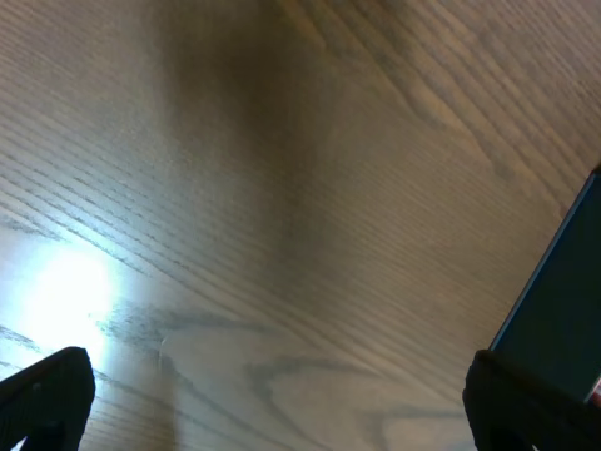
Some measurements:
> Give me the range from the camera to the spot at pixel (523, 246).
about 34.3 cm
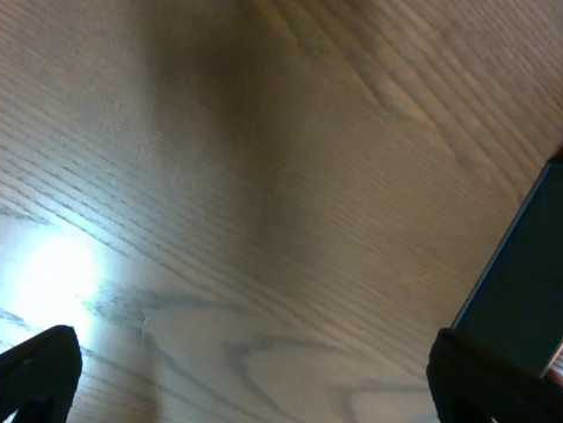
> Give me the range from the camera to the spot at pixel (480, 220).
about 34.2 cm
